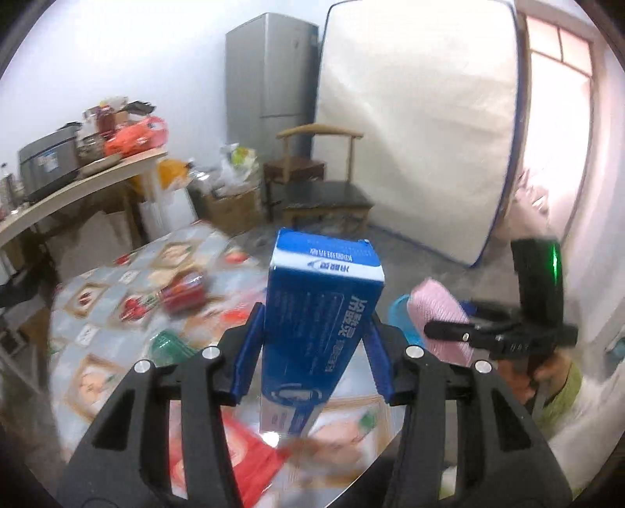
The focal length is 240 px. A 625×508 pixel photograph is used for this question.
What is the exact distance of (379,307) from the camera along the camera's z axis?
107.7 centimetres

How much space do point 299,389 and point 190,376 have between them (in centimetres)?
8.0

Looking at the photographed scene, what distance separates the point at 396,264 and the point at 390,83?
3.883ft

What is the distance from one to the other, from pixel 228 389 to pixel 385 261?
4.569ft

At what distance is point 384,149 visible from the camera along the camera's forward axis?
1.452 m

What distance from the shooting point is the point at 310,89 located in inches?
66.75

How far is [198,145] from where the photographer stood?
73.37 inches

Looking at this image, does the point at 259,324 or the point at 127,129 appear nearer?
the point at 259,324

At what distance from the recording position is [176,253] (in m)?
0.597

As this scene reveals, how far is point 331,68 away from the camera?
1463 millimetres

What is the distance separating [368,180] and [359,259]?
1.638 metres

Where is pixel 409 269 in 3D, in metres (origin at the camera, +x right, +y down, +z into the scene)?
(0.557, 0.124, 1.313)

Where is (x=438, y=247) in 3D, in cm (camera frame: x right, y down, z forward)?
(82.2, -0.4, 143.6)

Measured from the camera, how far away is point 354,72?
4.475ft

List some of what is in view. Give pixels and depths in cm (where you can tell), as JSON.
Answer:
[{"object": "fridge", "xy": [270, 78], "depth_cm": 142.2}, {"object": "tall blue carton", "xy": [320, 313], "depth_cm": 9.4}, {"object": "leaning mattress", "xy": [422, 117], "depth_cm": 120.3}, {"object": "cluttered side table", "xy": [78, 184]}, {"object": "round table", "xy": [98, 313]}, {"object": "wooden chair", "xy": [324, 195], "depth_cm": 111.8}]

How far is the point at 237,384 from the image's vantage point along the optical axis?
0.065 m

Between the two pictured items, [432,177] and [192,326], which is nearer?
[192,326]

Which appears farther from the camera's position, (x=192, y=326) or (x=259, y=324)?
(x=192, y=326)
